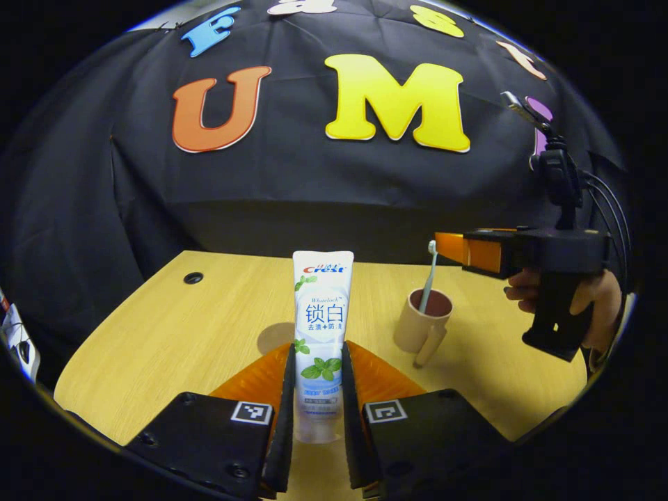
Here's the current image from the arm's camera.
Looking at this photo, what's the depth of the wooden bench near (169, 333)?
roughly 11.5 in
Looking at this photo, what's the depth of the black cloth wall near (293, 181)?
roughly 19.7 in
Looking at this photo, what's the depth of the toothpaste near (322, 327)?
roughly 4.9 in
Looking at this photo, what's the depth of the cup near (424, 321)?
roughly 10.8 in
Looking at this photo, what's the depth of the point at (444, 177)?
roughly 18.6 in
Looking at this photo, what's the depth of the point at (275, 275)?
roughly 19.6 in
